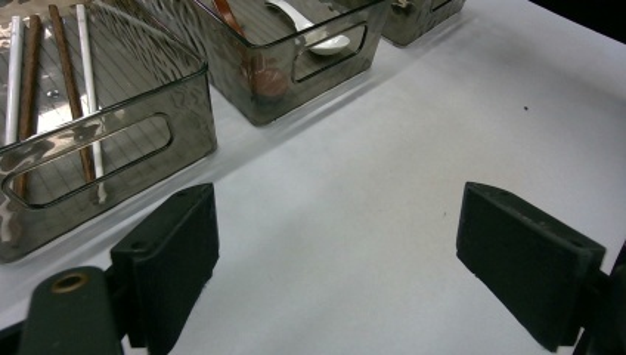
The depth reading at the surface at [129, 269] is 64 millimeters.
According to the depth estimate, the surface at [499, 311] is 206 millimeters from the camera.
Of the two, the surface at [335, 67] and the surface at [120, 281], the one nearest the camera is the surface at [120, 281].
